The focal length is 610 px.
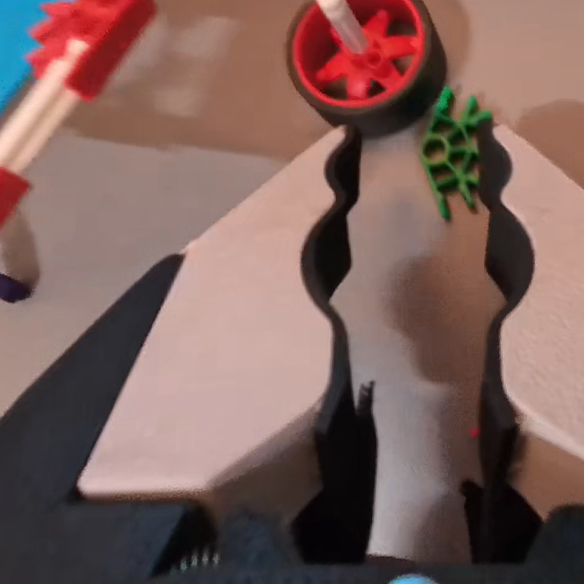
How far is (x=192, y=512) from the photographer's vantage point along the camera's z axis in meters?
0.070

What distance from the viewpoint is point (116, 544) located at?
6.7cm

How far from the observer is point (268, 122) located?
0.625ft

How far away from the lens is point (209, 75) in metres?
0.200

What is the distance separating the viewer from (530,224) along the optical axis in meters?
0.093

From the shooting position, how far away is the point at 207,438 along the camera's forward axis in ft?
0.243
